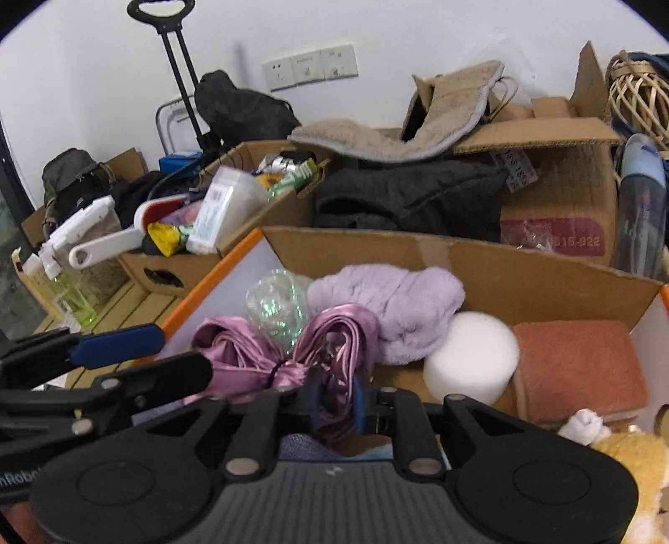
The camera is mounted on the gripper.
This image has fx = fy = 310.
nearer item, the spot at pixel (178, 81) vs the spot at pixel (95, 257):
The spot at pixel (95, 257).
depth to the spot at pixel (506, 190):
30cm.
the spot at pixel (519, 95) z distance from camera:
41cm.
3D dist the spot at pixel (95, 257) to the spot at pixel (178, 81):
47cm.
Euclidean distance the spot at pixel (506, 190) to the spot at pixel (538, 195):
4cm.
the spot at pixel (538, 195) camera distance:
28cm.
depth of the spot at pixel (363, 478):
5cm.
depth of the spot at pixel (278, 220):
29cm.
